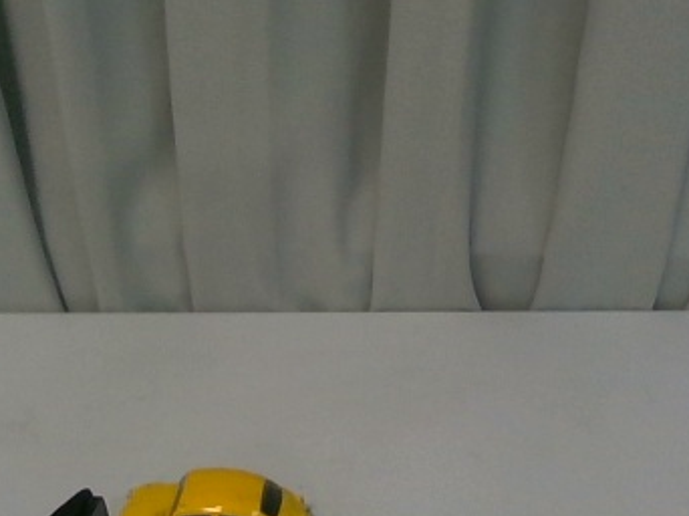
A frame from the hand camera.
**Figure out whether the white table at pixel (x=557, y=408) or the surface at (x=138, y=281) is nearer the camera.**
white table at pixel (x=557, y=408)

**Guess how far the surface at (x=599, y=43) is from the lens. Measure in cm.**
49.7

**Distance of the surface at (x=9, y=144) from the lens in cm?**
55.6

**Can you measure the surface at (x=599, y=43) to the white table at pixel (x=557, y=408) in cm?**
23.1

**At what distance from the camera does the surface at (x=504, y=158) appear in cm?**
55.6

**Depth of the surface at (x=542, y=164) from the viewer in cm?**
56.1

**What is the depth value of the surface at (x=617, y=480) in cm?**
46.6

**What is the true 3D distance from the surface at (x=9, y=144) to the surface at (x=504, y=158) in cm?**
34.1

